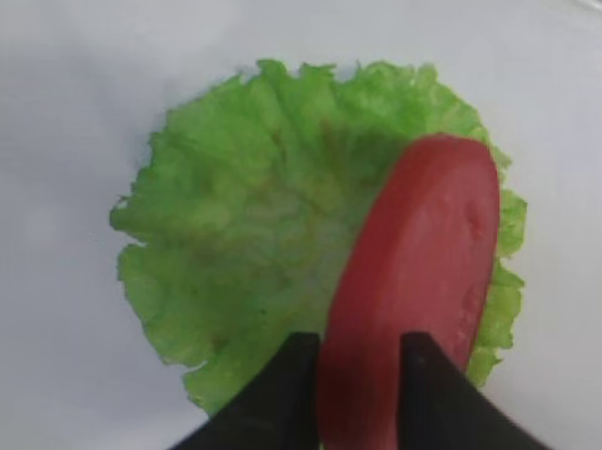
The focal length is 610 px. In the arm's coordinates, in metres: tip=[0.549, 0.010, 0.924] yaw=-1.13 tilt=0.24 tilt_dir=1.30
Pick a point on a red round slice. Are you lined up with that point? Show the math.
Red round slice: at (419, 286)
Spot straight below the gripper: (360, 422)
Gap right in the image ≈ 0.010 m
Gap up in the image ≈ 0.023 m
Image right, in the arm's axes = (cos(yaw), sin(yaw)) = (cos(-1.13), sin(-1.13)) = (0.427, -0.904)
Image up, in the arm's axes = (-sin(yaw), cos(yaw)) = (0.904, 0.427)
Move = gap right * image right + gap up * image up = 0.010 * (0.427, -0.904) + 0.023 * (0.904, 0.427) = (0.025, 0.001) m
Goal = tip + move = (0.549, 0.010) + (0.025, 0.001) = (0.574, 0.011) m
Length of the move = sqrt(0.025^2 + 0.001^2) = 0.025 m
Lined up (within 0.02 m)? 0.025 >= 0.02, so no
